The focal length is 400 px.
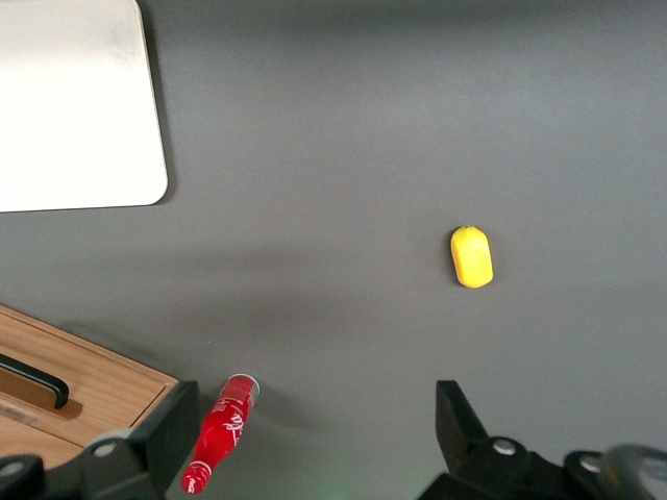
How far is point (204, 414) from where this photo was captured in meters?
0.640

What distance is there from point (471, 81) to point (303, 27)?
0.697 ft

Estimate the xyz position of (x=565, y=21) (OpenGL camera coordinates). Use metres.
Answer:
(0.263, 0.266, -0.461)

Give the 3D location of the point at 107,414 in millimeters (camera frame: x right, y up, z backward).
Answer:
(-298, -212, -514)

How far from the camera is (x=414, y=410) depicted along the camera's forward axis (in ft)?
2.013

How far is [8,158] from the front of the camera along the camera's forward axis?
1.776 feet

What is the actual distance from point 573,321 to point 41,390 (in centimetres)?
70.8

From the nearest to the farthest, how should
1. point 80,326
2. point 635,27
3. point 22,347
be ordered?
1. point 635,27
2. point 22,347
3. point 80,326

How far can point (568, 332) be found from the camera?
1.850 ft

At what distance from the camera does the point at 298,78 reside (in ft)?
1.622

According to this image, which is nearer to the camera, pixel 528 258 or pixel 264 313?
pixel 528 258

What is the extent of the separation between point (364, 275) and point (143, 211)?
31.8cm

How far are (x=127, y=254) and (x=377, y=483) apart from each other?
0.533 m

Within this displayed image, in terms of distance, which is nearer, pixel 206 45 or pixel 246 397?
pixel 206 45

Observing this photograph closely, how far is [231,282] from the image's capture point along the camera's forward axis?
1.884 ft

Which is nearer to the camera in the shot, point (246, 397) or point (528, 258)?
point (528, 258)

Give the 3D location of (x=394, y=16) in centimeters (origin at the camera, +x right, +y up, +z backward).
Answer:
(6.6, 27.7, -47.0)

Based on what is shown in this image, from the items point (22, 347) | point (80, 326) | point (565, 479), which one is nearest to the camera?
point (565, 479)

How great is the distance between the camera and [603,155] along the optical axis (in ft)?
1.633

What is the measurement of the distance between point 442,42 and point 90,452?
0.515 m

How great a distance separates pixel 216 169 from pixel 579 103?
0.463 m

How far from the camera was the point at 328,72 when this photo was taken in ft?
1.608

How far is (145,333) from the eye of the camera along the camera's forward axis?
23.88 inches
